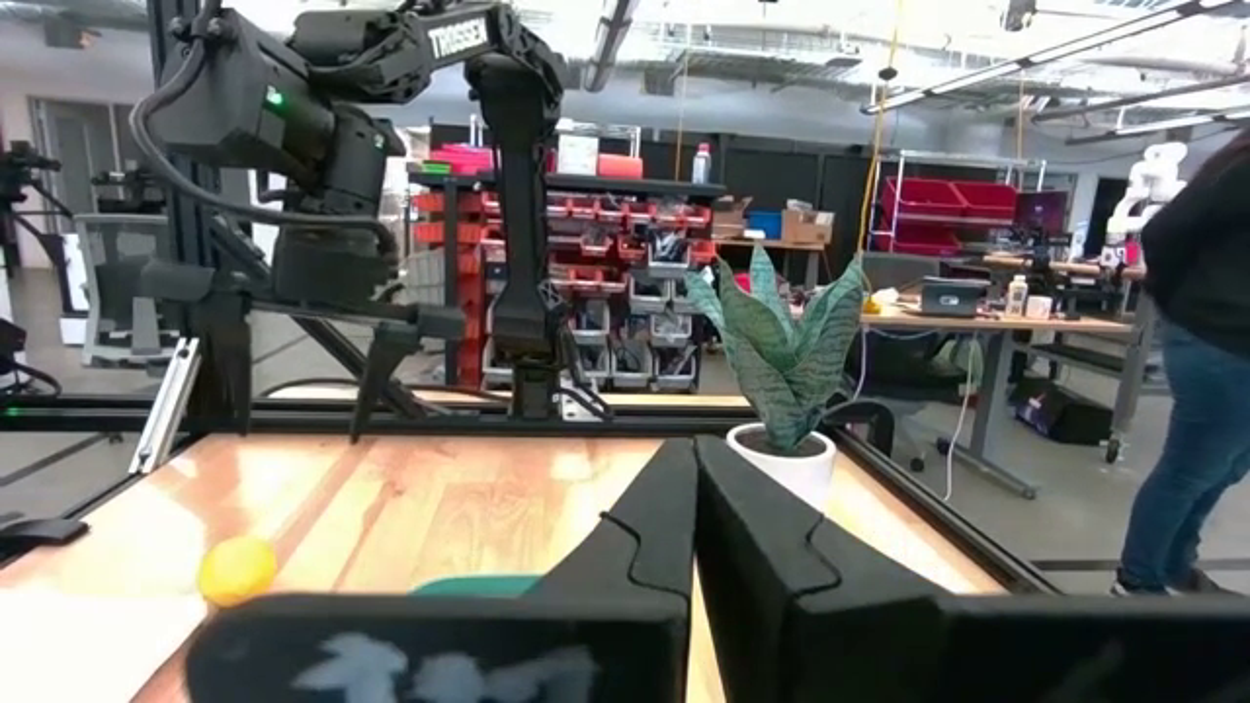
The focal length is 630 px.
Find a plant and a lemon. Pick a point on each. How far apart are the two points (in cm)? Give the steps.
Plant: at (784, 352), depth ~ 49.6 cm
Lemon: at (241, 563), depth ~ 39.8 cm
Offset across the image ~ 39.2 cm
Depth offset = 49.6 - 39.8 = 9.8 cm
Distance = sqrt(offset across the image**2 + depth offset**2) = sqrt(39.2**2 + 9.8**2) = 40.4 cm
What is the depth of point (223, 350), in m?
0.379
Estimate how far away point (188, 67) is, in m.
0.325
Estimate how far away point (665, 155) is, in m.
4.818
